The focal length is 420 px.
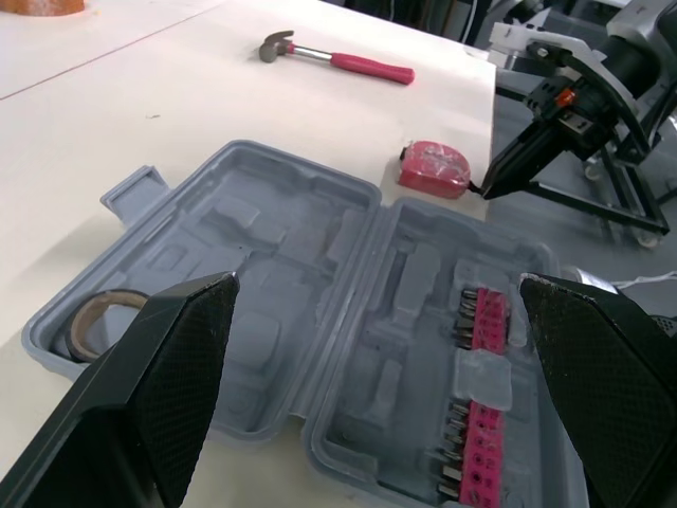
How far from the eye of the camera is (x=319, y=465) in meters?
0.161

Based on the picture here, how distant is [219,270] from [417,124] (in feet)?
0.952

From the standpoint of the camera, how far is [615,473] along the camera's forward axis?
0.220ft

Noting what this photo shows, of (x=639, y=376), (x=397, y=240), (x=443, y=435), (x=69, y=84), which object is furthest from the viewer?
(x=69, y=84)

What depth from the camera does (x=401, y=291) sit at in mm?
246

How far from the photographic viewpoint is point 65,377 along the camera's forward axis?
17.2 centimetres

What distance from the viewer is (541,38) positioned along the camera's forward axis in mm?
286

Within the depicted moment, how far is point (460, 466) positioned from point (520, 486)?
3.0 centimetres

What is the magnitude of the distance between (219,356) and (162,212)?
0.596ft

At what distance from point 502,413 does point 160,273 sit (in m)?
0.187

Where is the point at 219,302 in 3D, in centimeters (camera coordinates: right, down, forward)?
(-2.5, 1.1, 8.8)

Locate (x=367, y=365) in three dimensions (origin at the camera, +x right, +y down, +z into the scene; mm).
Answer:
(14, 57, 210)

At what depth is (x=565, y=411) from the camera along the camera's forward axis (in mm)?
82

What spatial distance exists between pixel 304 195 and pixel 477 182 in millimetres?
169

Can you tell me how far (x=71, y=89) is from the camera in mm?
353

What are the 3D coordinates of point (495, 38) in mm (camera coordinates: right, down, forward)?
(115, -156, 305)

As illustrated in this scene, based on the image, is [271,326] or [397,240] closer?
[271,326]

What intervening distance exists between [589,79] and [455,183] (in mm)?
113

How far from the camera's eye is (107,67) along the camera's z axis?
39.3cm

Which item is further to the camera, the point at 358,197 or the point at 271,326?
the point at 358,197

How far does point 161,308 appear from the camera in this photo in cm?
7.2

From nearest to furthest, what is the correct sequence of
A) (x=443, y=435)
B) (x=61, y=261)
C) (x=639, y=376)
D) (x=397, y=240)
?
(x=639, y=376), (x=443, y=435), (x=61, y=261), (x=397, y=240)
